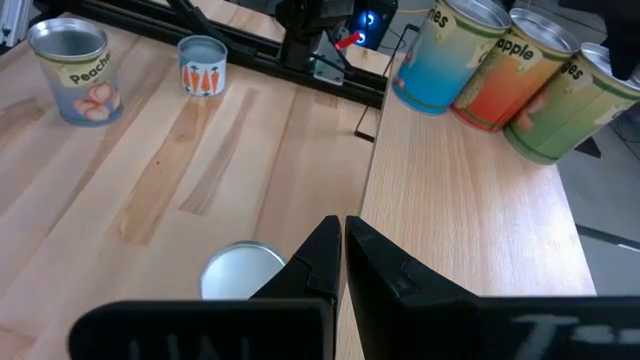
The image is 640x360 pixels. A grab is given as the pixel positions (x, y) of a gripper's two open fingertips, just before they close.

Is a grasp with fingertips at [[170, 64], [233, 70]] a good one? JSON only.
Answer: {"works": true}

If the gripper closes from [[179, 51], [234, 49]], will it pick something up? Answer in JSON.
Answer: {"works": false, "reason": "slips"}

